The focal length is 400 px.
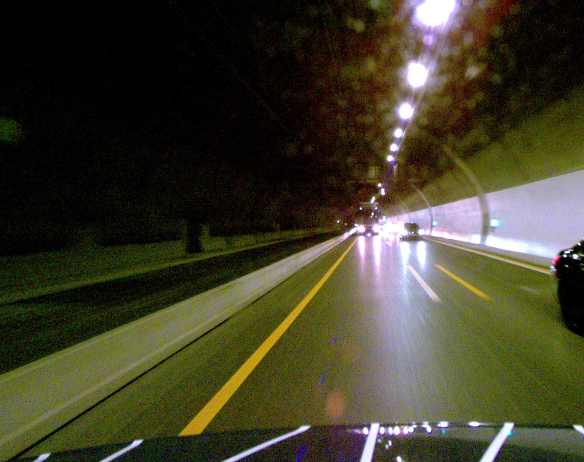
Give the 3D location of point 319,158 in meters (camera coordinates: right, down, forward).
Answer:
(2.93, -6.74, 36.89)

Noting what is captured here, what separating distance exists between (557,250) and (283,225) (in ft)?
135

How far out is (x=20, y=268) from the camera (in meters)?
12.9

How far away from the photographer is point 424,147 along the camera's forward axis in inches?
984

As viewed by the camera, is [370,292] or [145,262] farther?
[145,262]

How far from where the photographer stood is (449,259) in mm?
15230

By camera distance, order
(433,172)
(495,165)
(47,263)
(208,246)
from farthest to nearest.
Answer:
(433,172), (208,246), (495,165), (47,263)

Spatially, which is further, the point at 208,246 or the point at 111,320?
the point at 208,246

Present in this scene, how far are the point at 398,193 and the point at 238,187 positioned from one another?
36.0m

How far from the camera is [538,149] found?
12.6 m

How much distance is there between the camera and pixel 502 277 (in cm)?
1007

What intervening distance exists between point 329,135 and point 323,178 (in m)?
6.69

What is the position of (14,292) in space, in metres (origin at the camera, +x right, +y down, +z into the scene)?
(-6.91, 1.57, 12.13)

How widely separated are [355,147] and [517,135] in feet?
65.6

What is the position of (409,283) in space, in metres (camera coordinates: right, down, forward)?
(3.14, 1.39, 9.95)

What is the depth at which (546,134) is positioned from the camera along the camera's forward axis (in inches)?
452

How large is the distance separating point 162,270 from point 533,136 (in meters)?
14.8

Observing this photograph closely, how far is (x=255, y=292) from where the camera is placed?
841cm

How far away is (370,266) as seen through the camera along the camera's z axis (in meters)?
14.3

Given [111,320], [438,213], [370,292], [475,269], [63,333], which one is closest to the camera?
[63,333]

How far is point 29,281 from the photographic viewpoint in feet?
42.8

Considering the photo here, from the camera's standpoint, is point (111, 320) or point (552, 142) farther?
point (552, 142)

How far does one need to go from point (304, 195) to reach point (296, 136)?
2491 centimetres
